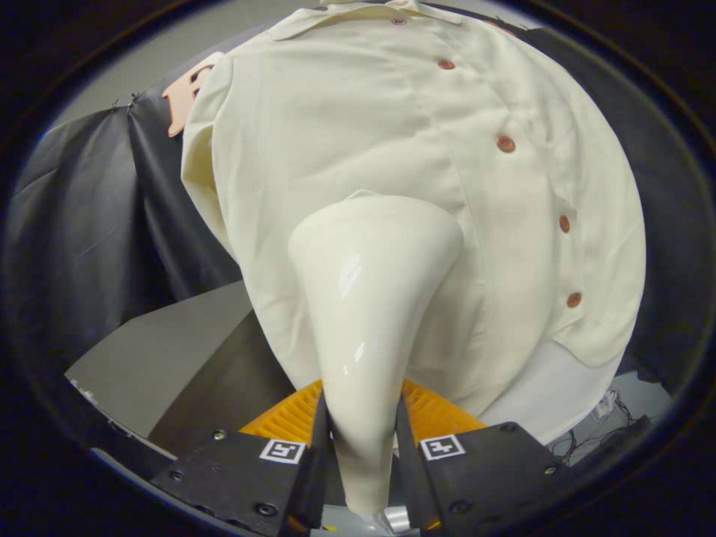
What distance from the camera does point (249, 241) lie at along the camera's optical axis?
0.172 metres

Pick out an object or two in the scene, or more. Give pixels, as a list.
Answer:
- dark slanted panel (221,383)
- shirt (344,134)
- steamer (366,299)

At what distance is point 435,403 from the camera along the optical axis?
0.097 m

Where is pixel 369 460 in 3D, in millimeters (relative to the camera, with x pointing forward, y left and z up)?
(85, -5, -109)

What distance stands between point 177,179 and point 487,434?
2.637 ft

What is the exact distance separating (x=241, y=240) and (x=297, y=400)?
5.32 inches

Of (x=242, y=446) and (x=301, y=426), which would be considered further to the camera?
(x=301, y=426)

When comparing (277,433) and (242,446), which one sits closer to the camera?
(242,446)

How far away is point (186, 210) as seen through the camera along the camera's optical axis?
54.1 centimetres

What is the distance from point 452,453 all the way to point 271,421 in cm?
7.6

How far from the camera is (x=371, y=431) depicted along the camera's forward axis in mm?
89

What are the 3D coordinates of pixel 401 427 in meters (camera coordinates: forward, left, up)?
(0.079, -0.017, -0.074)

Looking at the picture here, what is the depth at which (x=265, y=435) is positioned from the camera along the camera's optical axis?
2.77 inches

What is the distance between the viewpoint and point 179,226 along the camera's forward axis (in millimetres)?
551

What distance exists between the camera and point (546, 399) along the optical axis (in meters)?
0.167

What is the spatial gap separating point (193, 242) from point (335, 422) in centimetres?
67.5

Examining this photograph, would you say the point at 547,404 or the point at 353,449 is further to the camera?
the point at 547,404

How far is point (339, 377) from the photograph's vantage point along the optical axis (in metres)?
0.104
